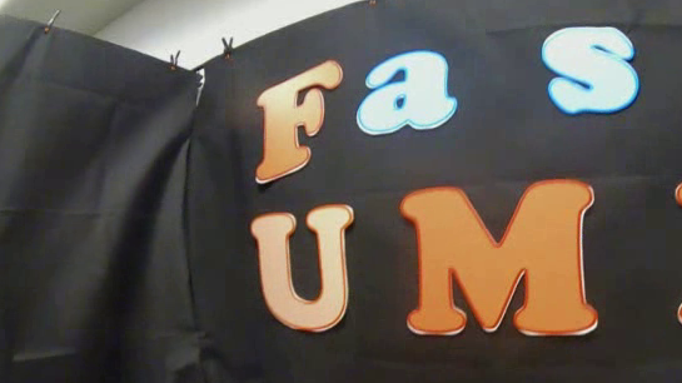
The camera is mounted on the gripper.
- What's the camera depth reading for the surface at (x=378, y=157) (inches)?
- approximately 33.9 inches
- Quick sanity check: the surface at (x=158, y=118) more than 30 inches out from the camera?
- yes
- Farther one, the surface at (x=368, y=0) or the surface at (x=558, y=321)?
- the surface at (x=368, y=0)
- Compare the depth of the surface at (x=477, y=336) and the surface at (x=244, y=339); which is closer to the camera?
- the surface at (x=477, y=336)
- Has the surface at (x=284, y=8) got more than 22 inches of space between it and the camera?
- yes
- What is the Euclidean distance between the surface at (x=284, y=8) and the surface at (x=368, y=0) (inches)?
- approximately 12.5 inches
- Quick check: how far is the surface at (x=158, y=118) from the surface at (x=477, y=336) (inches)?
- approximately 46.2 inches
